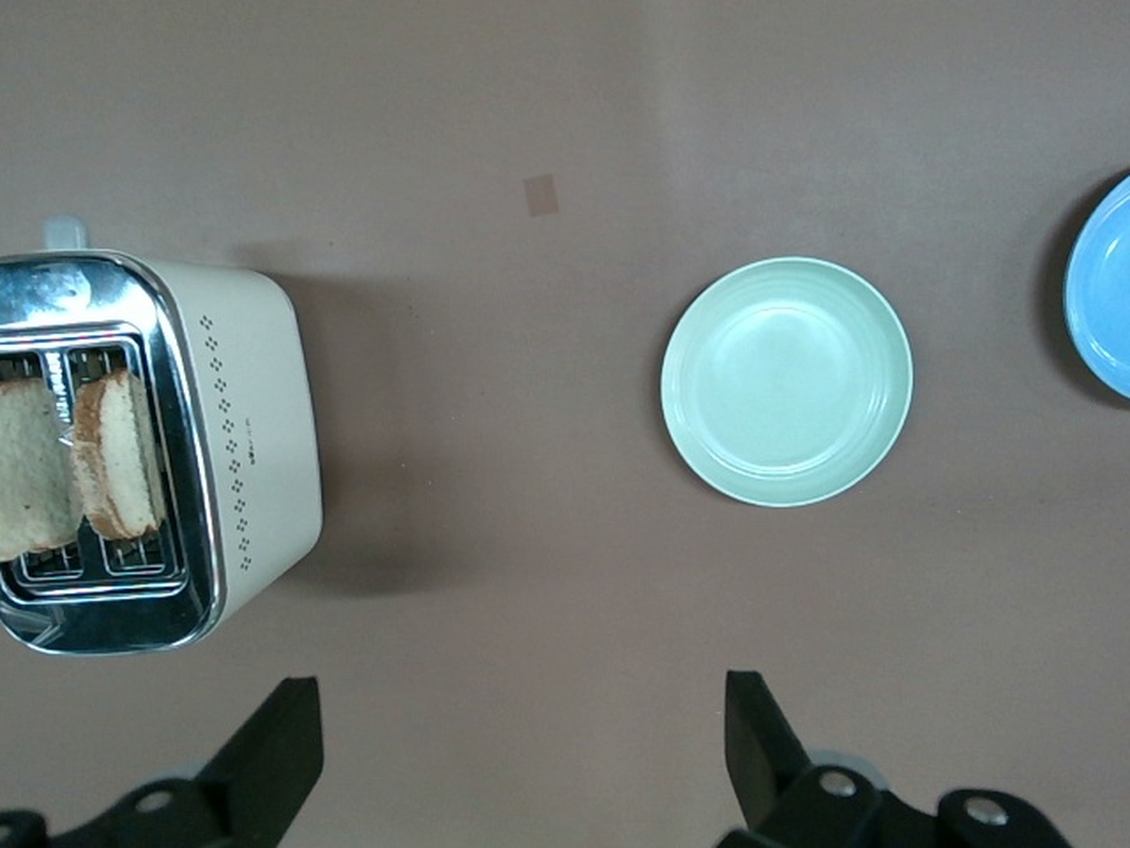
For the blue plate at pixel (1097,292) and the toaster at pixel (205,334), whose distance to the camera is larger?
The blue plate.
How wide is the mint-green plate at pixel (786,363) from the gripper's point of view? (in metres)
0.20 metres.
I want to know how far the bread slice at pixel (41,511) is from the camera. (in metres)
0.41 metres.
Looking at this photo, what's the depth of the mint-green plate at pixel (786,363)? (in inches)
22 inches.
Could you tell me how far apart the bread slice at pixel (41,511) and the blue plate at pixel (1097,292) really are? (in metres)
0.76 metres.
